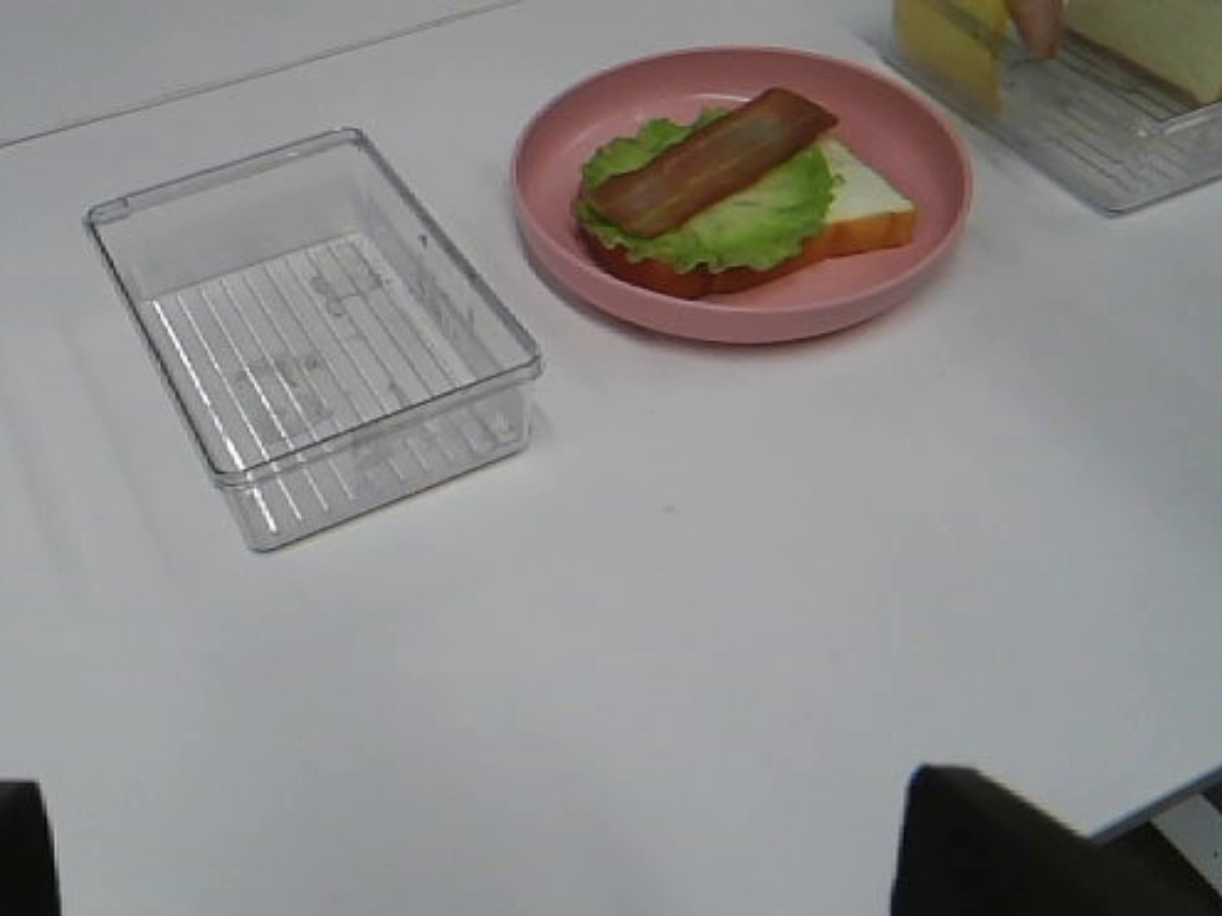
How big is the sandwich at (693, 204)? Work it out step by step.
Actual span ≈ 13.8 cm
Opposite edges: (581, 232), (864, 163)
Span in the image = √((864 − 581)² + (232 − 163)²) = 291 px
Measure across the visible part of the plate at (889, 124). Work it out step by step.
Actual span ≈ 20.4 cm
Opposite edges: (514, 195), (968, 195)
Span in the image = 968 − 514 = 454 px
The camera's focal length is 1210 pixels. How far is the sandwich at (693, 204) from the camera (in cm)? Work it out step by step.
Distance from the camera = focal length × actual span ÷ span in the image = 1210 × 13.8 ÷ 291 = 57.4 cm
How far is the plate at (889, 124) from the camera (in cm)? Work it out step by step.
Distance from the camera = focal length × actual span ÷ span in the image = 1210 × 20.4 ÷ 454 = 54.4 cm
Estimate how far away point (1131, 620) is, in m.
0.429
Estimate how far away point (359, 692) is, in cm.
42.5
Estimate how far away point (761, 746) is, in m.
0.403
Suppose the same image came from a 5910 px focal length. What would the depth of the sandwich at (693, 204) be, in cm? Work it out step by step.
Distance from the camera = focal length × actual span ÷ span in the image = 5910 × 13.8 ÷ 291 = 280.3 cm
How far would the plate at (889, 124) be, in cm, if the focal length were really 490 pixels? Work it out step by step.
Distance from the camera = focal length × actual span ÷ span in the image = 490 × 20.4 ÷ 454 = 22.0 cm
